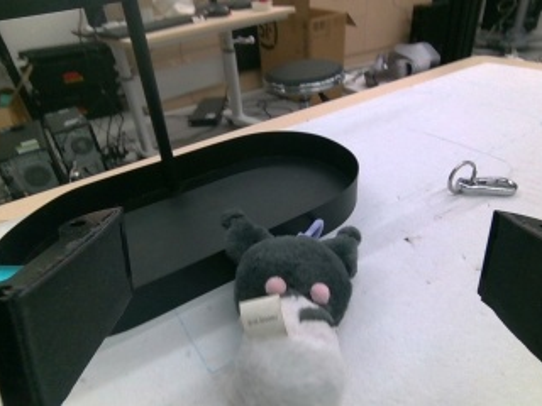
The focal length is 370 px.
Query: Depth reading at the plush toy located at (290, 337)?
Result: It's about 0.15 m away.
Query: How far into the scene is the black oval tray located at (188, 207), counting from the camera?
Result: I'd say 0.34 m.
Query: Tell me the distance from the viewpoint to pixel (388, 29).
Result: Depth: 3.14 m.
Query: Depth of pixel (280, 48) from the viewer?
Result: Maybe 2.38 m.
Query: the camera and pixel (17, 234) less than 0.17 m apart? Reply YES or NO.
Result: NO
Query: Which has the larger distance to the camera, pixel (126, 127) or pixel (68, 339)?
Result: Pixel (126, 127) sits farther back.
Query: Report the point-to-point distance between the black oval tray located at (188, 207) and the plush toy located at (290, 337).
Result: Around 0.21 m.
